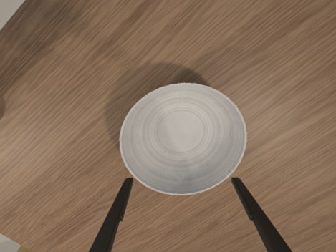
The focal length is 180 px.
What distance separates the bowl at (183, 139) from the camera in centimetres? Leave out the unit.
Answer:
31.2
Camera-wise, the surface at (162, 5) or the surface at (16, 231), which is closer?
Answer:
surface at (162, 5)
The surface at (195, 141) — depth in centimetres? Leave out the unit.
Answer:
31.5
